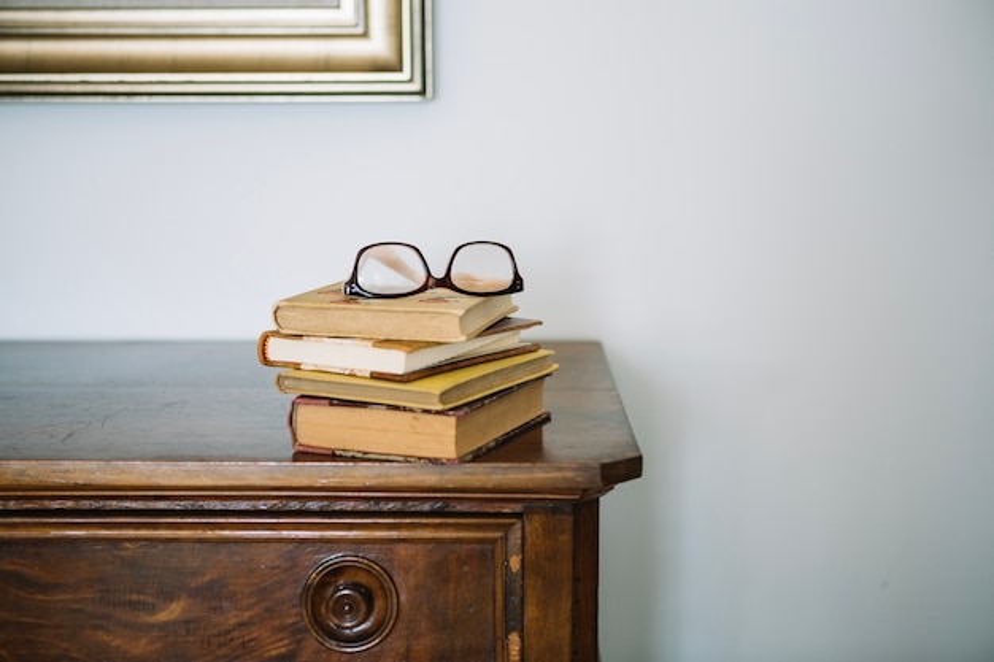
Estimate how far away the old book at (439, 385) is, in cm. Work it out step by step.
Edge pixels: (277, 390), (558, 367)
Actual size ≈ 23.0 cm
Apparent size = sqrt((558 - 277)^2 + (390 - 367)^2) = 282 px
Focal length ≈ 1030 px
Distance = focal length * actual size / apparent size = 1030 * 23.0 / 282 = 84.0 cm
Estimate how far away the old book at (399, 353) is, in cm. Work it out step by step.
Edge pixels: (258, 358), (519, 344)
Actual size ≈ 21.6 cm
Apparent size = sqrt((519 - 258)^2 + (358 - 344)^2) = 261 px
Distance = focal length * actual size / apparent size = 1030 * 21.6 / 261 = 85.2 cm
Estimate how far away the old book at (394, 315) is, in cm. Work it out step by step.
Edge pixels: (274, 304), (505, 318)
Actual size ≈ 19.1 cm
Apparent size = sqrt((505 - 274)^2 + (318 - 304)^2) = 231 px
Distance = focal length * actual size / apparent size = 1030 * 19.1 / 231 = 85.2 cm
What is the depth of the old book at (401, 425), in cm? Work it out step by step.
Edge pixels: (290, 433), (545, 412)
Actual size ≈ 21.0 cm
Apparent size = sqrt((545 - 290)^2 + (433 - 412)^2) = 256 px
Distance = focal length * actual size / apparent size = 1030 * 21.0 / 256 = 84.5 cm
